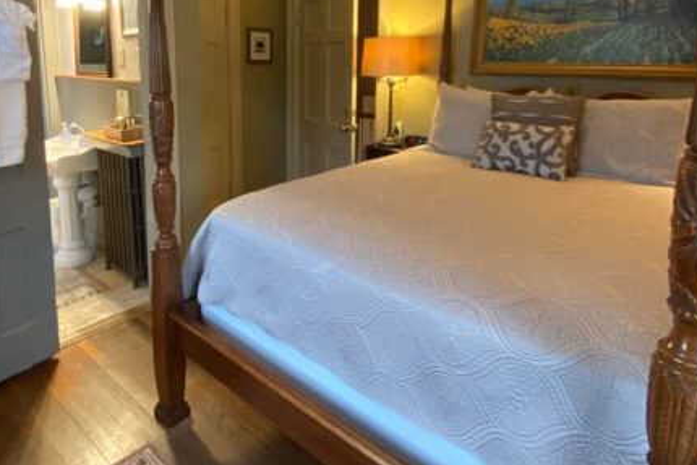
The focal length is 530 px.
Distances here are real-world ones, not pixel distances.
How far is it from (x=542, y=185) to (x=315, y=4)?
248cm

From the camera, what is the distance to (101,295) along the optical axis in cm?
302

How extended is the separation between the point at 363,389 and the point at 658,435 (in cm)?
72

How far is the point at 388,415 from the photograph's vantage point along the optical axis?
1461 millimetres

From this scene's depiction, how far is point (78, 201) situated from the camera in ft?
10.8

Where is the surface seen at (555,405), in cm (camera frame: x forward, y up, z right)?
(116, -33, 40)

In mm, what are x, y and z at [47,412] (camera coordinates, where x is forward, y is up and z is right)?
(2094, -719, -1211)

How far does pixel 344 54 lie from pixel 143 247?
1.99 meters

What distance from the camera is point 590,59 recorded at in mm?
3022

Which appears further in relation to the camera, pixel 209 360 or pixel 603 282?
pixel 209 360

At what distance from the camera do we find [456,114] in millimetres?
3003

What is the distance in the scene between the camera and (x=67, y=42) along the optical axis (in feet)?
11.7

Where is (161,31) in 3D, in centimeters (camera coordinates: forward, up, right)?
(168, 68, -63)

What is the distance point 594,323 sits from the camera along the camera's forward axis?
3.99ft

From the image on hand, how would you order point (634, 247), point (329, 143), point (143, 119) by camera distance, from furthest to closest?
point (329, 143), point (143, 119), point (634, 247)

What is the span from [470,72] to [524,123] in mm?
915

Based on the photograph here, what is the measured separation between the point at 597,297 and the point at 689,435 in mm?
477

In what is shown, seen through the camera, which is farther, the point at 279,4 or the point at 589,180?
the point at 279,4

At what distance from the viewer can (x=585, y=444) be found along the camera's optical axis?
114 centimetres

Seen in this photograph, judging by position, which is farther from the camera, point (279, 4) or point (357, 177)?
point (279, 4)

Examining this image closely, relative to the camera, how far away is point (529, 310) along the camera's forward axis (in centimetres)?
126

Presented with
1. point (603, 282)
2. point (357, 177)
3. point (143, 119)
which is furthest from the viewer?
point (143, 119)

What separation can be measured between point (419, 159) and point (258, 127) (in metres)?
1.95
